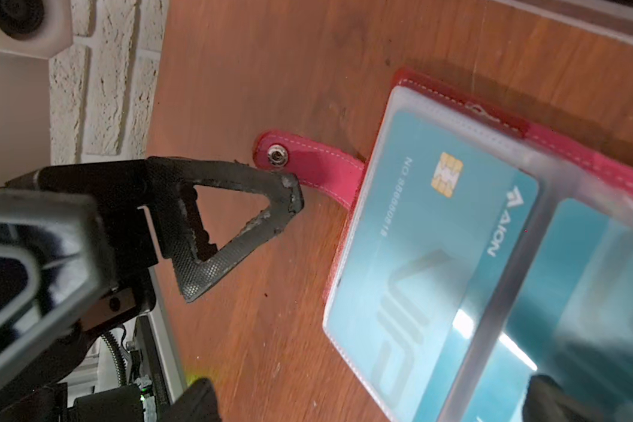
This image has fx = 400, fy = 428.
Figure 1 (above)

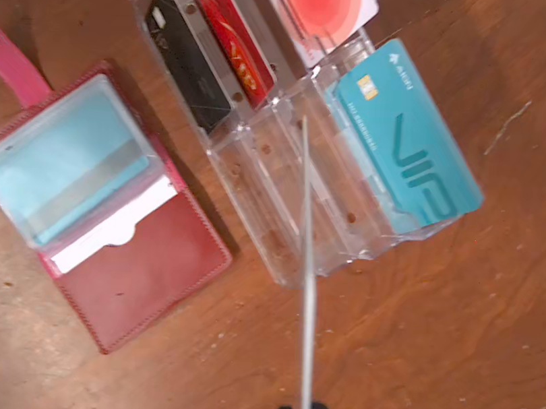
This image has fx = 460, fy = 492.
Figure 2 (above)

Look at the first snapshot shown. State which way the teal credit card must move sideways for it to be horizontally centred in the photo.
left
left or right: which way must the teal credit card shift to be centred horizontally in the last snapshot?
left
